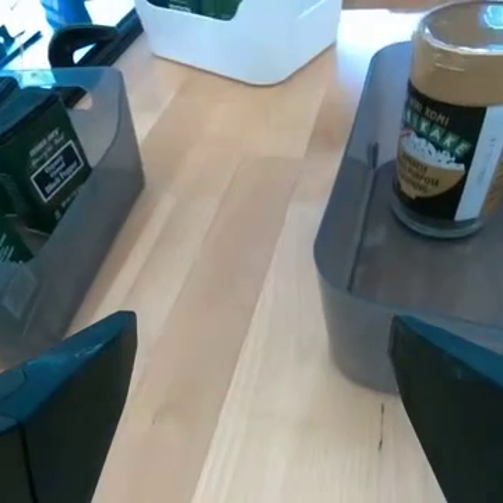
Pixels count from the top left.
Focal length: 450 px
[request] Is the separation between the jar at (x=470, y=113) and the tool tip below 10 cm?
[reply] No
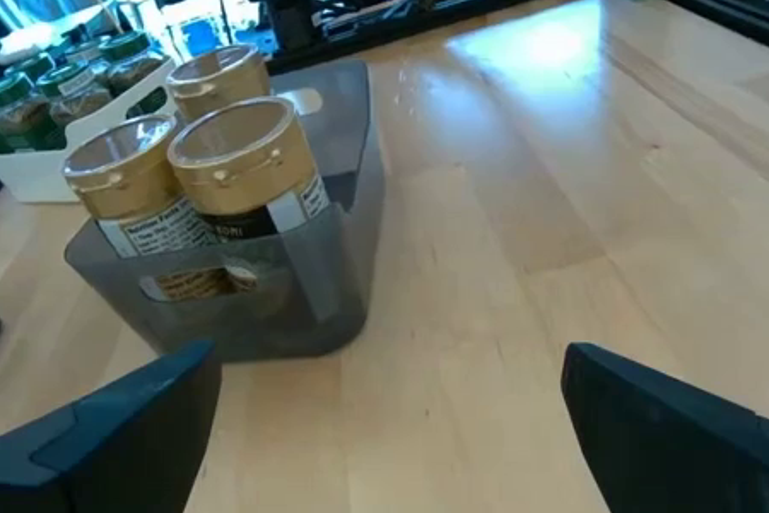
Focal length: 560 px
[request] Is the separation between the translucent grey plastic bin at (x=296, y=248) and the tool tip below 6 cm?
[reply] No
